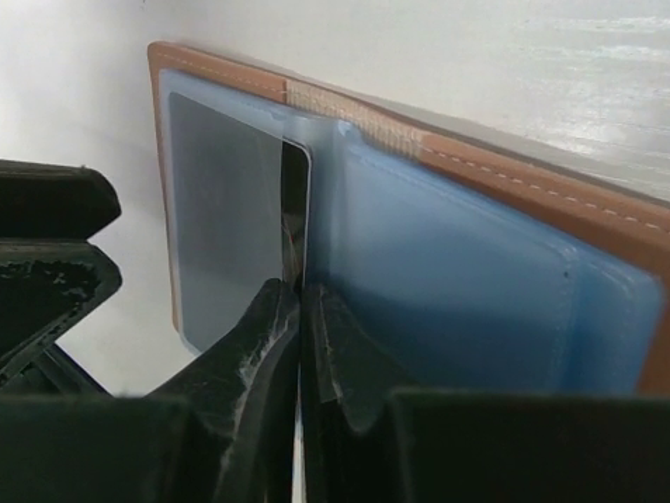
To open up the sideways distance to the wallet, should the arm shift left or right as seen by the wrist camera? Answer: left
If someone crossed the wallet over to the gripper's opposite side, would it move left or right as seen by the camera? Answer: left
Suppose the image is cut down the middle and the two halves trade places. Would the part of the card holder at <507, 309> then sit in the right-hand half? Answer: no
